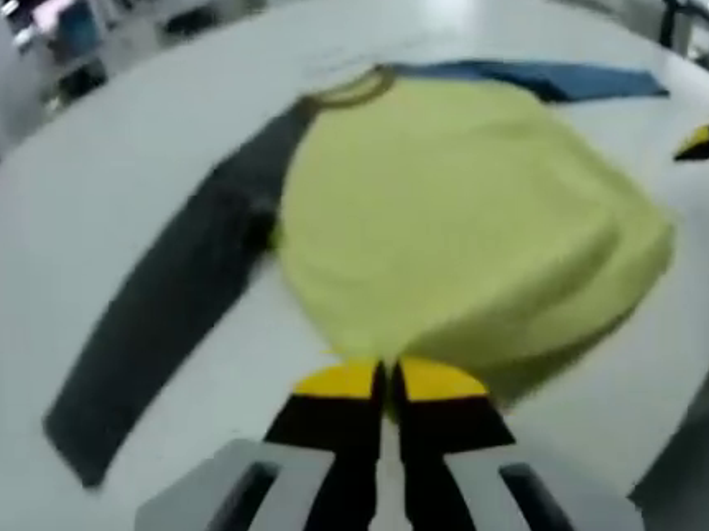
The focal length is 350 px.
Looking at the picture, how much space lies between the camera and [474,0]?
2.118 ft

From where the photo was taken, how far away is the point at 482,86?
0.369 metres

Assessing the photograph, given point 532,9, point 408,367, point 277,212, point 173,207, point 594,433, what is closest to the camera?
point 408,367

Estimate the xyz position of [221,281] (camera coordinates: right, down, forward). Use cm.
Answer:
(-10.2, 1.5, 25.5)

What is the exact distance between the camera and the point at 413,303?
0.221 metres

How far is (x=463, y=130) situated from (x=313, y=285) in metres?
0.216

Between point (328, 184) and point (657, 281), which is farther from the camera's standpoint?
point (328, 184)

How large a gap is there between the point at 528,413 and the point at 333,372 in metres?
0.132

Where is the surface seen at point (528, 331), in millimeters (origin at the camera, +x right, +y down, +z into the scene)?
(100, 41, 184)

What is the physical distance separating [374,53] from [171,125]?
333 mm

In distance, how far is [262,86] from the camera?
18.08 inches

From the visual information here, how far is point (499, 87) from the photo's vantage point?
0.359m

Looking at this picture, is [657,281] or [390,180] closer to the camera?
[657,281]

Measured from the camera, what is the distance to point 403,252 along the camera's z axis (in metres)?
0.247

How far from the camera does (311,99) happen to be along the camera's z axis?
39.7 cm

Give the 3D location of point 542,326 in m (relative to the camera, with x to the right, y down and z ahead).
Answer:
(0.109, 0.040, 0.185)

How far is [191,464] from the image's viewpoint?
17.9cm

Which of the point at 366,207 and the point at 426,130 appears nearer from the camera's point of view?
the point at 366,207

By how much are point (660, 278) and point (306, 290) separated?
0.266 meters

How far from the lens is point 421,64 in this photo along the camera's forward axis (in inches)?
16.84

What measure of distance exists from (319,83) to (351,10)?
419mm

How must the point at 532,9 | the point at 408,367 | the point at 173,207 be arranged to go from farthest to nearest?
the point at 532,9 → the point at 173,207 → the point at 408,367

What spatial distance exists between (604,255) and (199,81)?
653 mm
